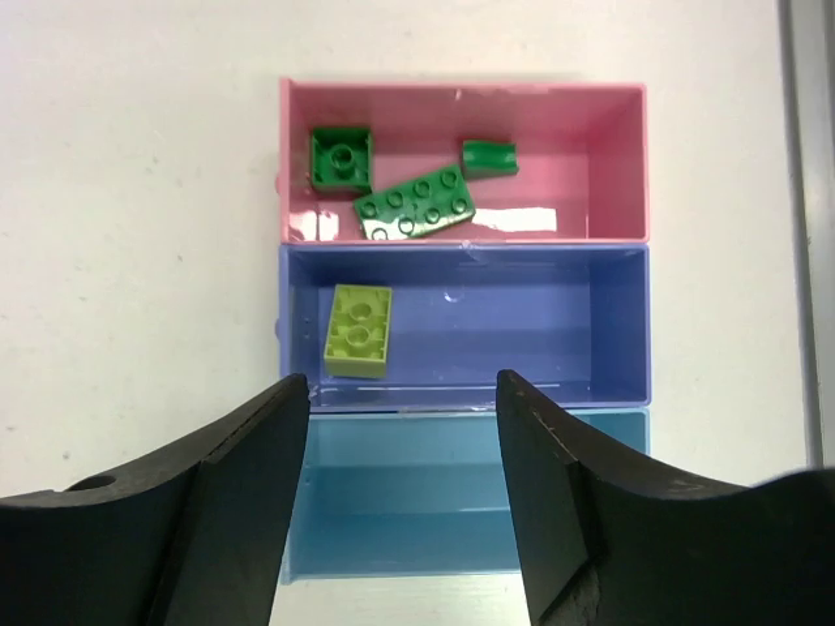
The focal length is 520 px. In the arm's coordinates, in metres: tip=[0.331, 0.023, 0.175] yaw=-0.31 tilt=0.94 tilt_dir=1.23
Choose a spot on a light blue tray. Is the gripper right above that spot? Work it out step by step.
Light blue tray: at (398, 509)
Where the gripper would land: (403, 366)
Gap right in the image: about -0.004 m
Gap up in the image: about -0.082 m
Image right, in the arm's axes = (cos(yaw), sin(yaw)) = (cos(-0.31), sin(-0.31)) = (0.952, -0.305)
Image up, in the arm's axes = (-sin(yaw), cos(yaw)) = (0.305, 0.952)
Move = gap right * image right + gap up * image up = -0.004 * (0.952, -0.305) + (-0.082) * (0.305, 0.952) = (-0.029, -0.077) m
Goal = tip + move = (0.331, 0.023) + (-0.029, -0.077) = (0.302, -0.054) m
Distance to move = sqrt((-0.029)^2 + (-0.077)^2) = 0.082 m
Lined up (within 0.02 m)? 0.082 >= 0.02, so no
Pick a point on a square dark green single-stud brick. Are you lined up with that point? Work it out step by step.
Square dark green single-stud brick: at (339, 159)
Where the gripper would land: (403, 366)
Gap right in the image: about -0.034 m
Gap up in the image: about 0.116 m
Image right, in the arm's axes = (cos(yaw), sin(yaw)) = (cos(-0.31), sin(-0.31)) = (0.952, -0.305)
Image up, in the arm's axes = (-sin(yaw), cos(yaw)) = (0.305, 0.952)
Move = gap right * image right + gap up * image up = -0.034 * (0.952, -0.305) + 0.116 * (0.305, 0.952) = (0.003, 0.121) m
Goal = tip + move = (0.331, 0.023) + (0.003, 0.121) = (0.334, 0.144) m
Distance to move = sqrt(0.003^2 + 0.121^2) = 0.121 m
Lined up (within 0.02 m)? 0.121 >= 0.02, so no
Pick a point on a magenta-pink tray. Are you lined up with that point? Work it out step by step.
Magenta-pink tray: at (463, 89)
Where the gripper would land: (403, 366)
Gap right in the image: about 0.029 m
Gap up in the image: about 0.128 m
Image right, in the arm's axes = (cos(yaw), sin(yaw)) = (cos(-0.31), sin(-0.31)) = (0.952, -0.305)
Image up, in the arm's axes = (-sin(yaw), cos(yaw)) = (0.305, 0.952)
Move = gap right * image right + gap up * image up = 0.029 * (0.952, -0.305) + 0.128 * (0.305, 0.952) = (0.067, 0.113) m
Goal = tip + move = (0.331, 0.023) + (0.067, 0.113) = (0.398, 0.136) m
Distance to move = sqrt(0.067^2 + 0.113^2) = 0.131 m
Lined up (within 0.02 m)? 0.131 >= 0.02, so no
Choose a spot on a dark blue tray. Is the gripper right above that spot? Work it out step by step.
Dark blue tray: at (548, 333)
Where the gripper would land: (403, 366)
Gap right in the image: about 0.084 m
Gap up in the image: about 0.019 m
Image right, in the arm's axes = (cos(yaw), sin(yaw)) = (cos(-0.31), sin(-0.31)) = (0.952, -0.305)
Image up, in the arm's axes = (-sin(yaw), cos(yaw)) = (0.305, 0.952)
Move = gap right * image right + gap up * image up = 0.084 * (0.952, -0.305) + 0.019 * (0.305, 0.952) = (0.086, -0.008) m
Goal = tip + move = (0.331, 0.023) + (0.086, -0.008) = (0.417, 0.015) m
Distance to move = sqrt(0.086^2 + (-0.008)^2) = 0.086 m
Lined up (within 0.02 m)? 0.086 >= 0.02, so no
